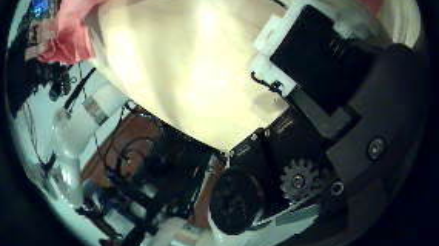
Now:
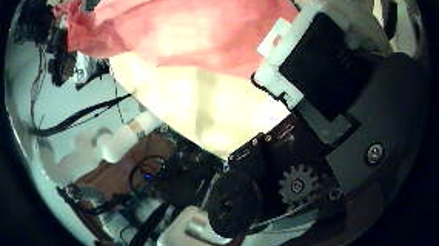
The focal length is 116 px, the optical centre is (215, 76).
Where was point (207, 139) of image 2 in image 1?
[181, 118]
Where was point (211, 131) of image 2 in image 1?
[183, 103]
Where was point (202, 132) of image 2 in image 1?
[170, 107]
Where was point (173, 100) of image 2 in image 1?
[115, 53]
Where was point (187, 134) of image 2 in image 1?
[153, 110]
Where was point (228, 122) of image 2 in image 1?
[212, 78]
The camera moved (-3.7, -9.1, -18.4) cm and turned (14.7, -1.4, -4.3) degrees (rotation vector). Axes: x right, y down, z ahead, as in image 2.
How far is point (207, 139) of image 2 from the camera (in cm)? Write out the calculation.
Match in image 1: (181, 118)
Lens distortion: too large to triangulate
Depth by eye ≈ 36.0 cm
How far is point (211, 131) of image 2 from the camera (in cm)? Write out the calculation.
Match in image 1: (183, 103)
Lens distortion: small
Without the rotation = (183, 103) rotated by (-14.7, 1.4, 4.3) degrees = (180, 134)
Shift in x = 180 − 211 = -31 px
Pixels from centre = 180 − 215 = -35 px
Depth = (focal length × move right − pixels from centre × move ahead) / shift = (116 × (-3.7) − (-35) × (-18.4)) / (-31) = (-429.2 − 644) / (-31) = -1073.2 / (-31) = 34.6 cm
